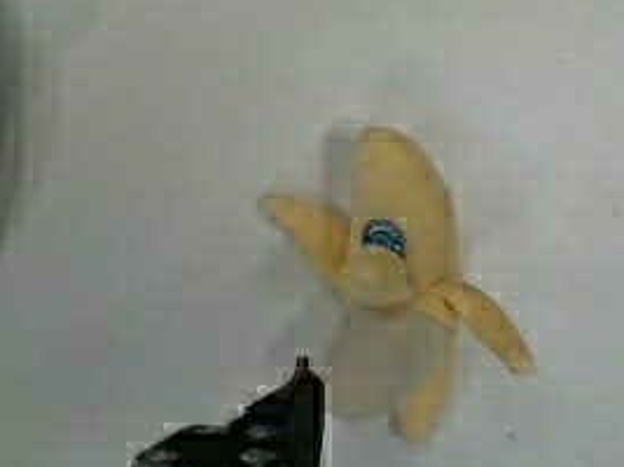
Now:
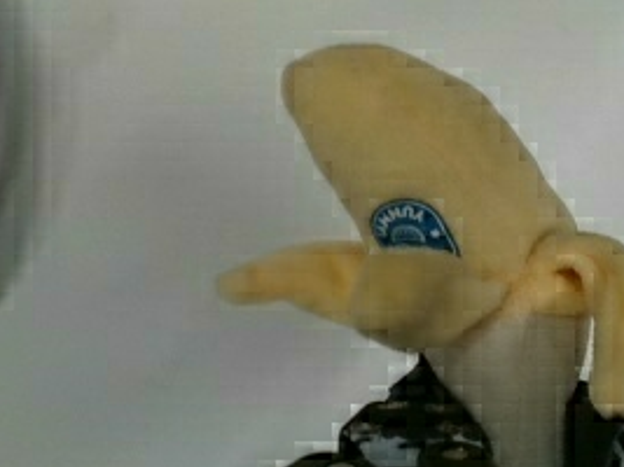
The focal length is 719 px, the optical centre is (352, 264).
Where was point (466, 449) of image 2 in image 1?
on the gripper
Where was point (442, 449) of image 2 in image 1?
on the gripper
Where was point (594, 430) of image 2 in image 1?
on the gripper
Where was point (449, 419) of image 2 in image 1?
on the gripper
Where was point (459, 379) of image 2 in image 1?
moved
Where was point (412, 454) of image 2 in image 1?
on the gripper
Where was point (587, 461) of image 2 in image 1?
on the gripper
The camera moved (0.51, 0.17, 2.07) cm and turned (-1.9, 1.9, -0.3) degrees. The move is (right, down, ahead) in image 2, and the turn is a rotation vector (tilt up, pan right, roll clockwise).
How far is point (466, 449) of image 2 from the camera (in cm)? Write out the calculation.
Match in image 1: it moves with the camera, so can't triangulate
Depth by eye ≈ 11.8 cm
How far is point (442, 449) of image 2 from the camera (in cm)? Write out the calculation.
Match in image 1: it moves with the camera, so can't triangulate
Depth by eye ≈ 11.6 cm
